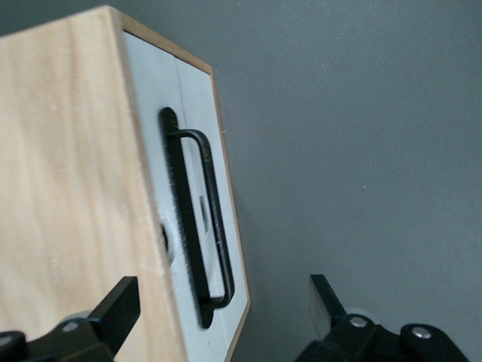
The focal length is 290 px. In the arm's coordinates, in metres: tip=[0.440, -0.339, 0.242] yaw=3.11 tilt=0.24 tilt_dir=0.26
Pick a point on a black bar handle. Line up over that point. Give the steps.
Black bar handle: pixel (218, 302)
Going straight down, the gripper lands at: (277, 200)
Offset right in the image: about -0.037 m
Offset up in the image: about -0.064 m
Image right, in the arm's axes = (cos(yaw), sin(yaw)) = (cos(3.11), sin(3.11)) = (-1.000, 0.032)
Image up, in the arm's axes = (-sin(yaw), cos(yaw)) = (-0.032, -1.000)
Move = offset right * image right + offset up * image up = -0.037 * (-1.000, 0.032) + (-0.064) * (-0.032, -1.000) = (0.039, 0.063) m
Goal = tip + move = (0.440, -0.339) + (0.039, 0.063) = (0.479, -0.276) m
Length of the move = sqrt(0.039^2 + 0.063^2) = 0.074 m
Lined up already (within 0.02 m)? 0.074 >= 0.02, so no
